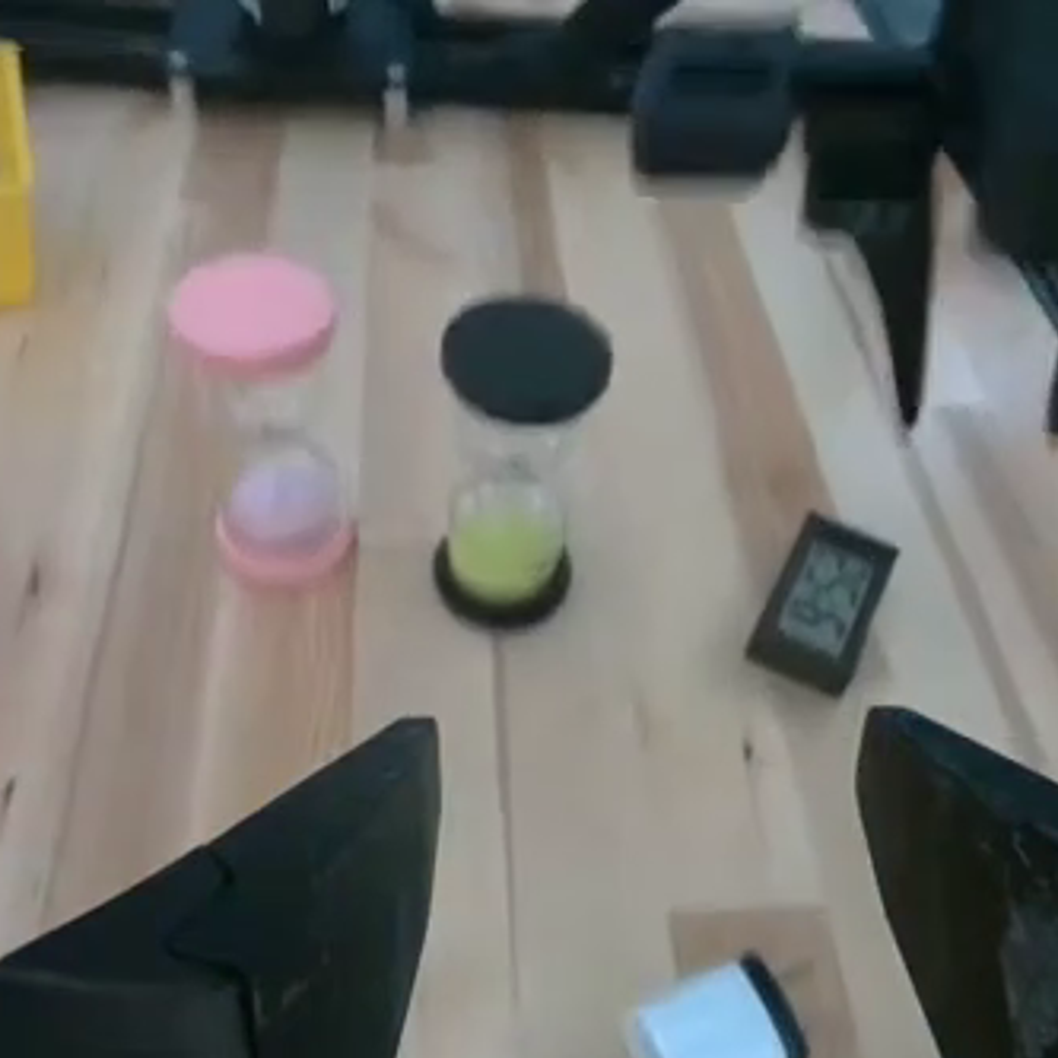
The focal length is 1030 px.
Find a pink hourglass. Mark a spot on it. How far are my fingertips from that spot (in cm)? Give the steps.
Where the fingertips would meet: pixel (664, 762), depth ≈ 11.0 cm
Pink hourglass: pixel (255, 303), depth ≈ 27.6 cm
Ahead = object depth - fingertip depth = 27.6 - 11.0 = 16.6 cm
Right of the fingertips ≈ -9.4 cm
Down from the fingertips ≈ -9.4 cm
Total distance = √(ahead² + right² + down²) = √(16.6² + (-9.4)² + (-9.4)²) = 21.3 cm
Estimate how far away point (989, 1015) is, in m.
0.08
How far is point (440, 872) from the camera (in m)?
0.28
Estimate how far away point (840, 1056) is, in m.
0.27
